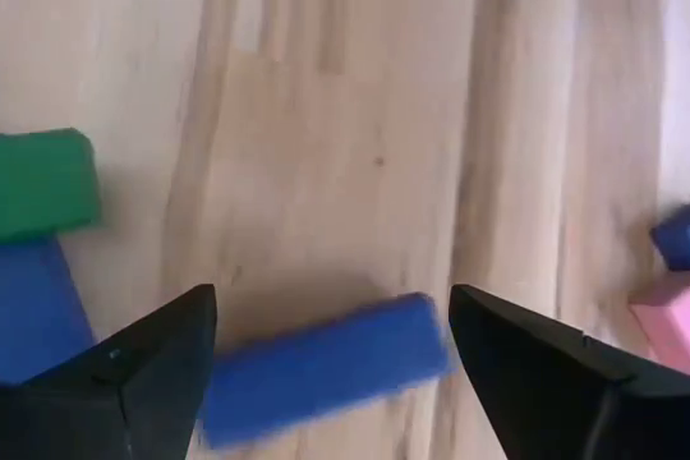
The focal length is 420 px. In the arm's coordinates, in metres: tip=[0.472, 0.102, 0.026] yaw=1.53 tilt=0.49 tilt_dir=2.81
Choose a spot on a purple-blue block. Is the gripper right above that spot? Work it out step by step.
Purple-blue block: pixel (676, 235)
Going straight down, the gripper lands at: (323, 295)
Offset right in the image ~ 0.135 m
Offset up in the image ~ 0.023 m
Image right, in the arm's axes = (cos(yaw), sin(yaw)) = (cos(1.53), sin(1.53)) = (0.041, 0.999)
Image up, in the arm's axes = (-sin(yaw), cos(yaw)) = (-0.999, 0.041)
Move = offset right * image right + offset up * image up = 0.135 * (0.041, 0.999) + 0.023 * (-0.999, 0.041) = (-0.017, 0.136) m
Target = tip + move = (0.472, 0.102) + (-0.017, 0.136) = (0.455, 0.238) m
Length of the move = sqrt((-0.017)**2 + 0.136**2) = 0.137 m
Lined up (within 0.02 m)? 0.137 >= 0.02, so no
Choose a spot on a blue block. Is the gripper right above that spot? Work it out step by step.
Blue block: pixel (364, 357)
Going straight down, the gripper lands at: (323, 295)
Offset right in the image ~ 0.009 m
Offset up in the image ~ -0.017 m
Image right, in the arm's axes = (cos(yaw), sin(yaw)) = (cos(1.53), sin(1.53)) = (0.041, 0.999)
Image up, in the arm's axes = (-sin(yaw), cos(yaw)) = (-0.999, 0.041)
Move = offset right * image right + offset up * image up = 0.009 * (0.041, 0.999) + (-0.017) * (-0.999, 0.041) = (0.017, 0.008) m
Target = tip + move = (0.472, 0.102) + (0.017, 0.008) = (0.489, 0.110) m
Length of the move = sqrt(0.017**2 + 0.008**2) = 0.019 m
Lined up (within 0.02 m)? 0.019 < 0.02, so yes
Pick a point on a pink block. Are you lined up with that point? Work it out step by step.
Pink block: pixel (668, 308)
Going straight down, the gripper lands at: (323, 295)
Offset right in the image ~ 0.123 m
Offset up in the image ~ -0.004 m
Image right, in the arm's axes = (cos(yaw), sin(yaw)) = (cos(1.53), sin(1.53)) = (0.041, 0.999)
Image up, in the arm's axes = (-sin(yaw), cos(yaw)) = (-0.999, 0.041)
Move = offset right * image right + offset up * image up = 0.123 * (0.041, 0.999) + (-0.004) * (-0.999, 0.041) = (0.009, 0.123) m
Target = tip + move = (0.472, 0.102) + (0.009, 0.123) = (0.481, 0.225) m
Length of the move = sqrt(0.009**2 + 0.123**2) = 0.123 m
Lined up (within 0.02 m)? 0.123 >= 0.02, so no
